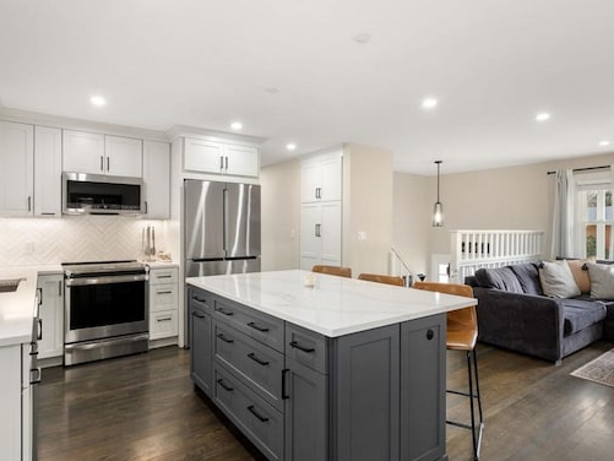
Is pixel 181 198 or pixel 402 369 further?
pixel 181 198

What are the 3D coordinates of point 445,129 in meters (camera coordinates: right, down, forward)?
(1.64, -1.21, 4.39)

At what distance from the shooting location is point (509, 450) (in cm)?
234

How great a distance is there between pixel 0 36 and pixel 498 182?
7.52m

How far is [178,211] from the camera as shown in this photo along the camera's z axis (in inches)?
165

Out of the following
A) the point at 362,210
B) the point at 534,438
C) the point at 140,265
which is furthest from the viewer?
the point at 362,210

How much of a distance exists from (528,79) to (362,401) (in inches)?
107

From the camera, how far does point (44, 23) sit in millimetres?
2011

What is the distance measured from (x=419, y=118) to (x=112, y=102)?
10.1 feet

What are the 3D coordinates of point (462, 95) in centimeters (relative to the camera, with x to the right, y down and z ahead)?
(136, -119, 322)

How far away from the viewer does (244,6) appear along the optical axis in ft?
6.19

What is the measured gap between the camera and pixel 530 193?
6.70 metres

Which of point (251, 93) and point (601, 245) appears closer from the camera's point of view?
point (251, 93)

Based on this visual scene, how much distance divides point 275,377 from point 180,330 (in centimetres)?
265

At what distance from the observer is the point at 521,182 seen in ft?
22.4

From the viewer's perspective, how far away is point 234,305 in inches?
92.6

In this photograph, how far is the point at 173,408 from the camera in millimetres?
2768

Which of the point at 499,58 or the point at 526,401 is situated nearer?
the point at 499,58

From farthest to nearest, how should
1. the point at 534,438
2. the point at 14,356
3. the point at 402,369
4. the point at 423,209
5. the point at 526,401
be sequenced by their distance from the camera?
1. the point at 423,209
2. the point at 526,401
3. the point at 534,438
4. the point at 402,369
5. the point at 14,356

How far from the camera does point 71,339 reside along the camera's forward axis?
3583mm

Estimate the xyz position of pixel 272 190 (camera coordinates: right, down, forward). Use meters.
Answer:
(-0.67, -0.77, 6.96)

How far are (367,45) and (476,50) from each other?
28.8 inches

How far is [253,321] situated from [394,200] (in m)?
6.21
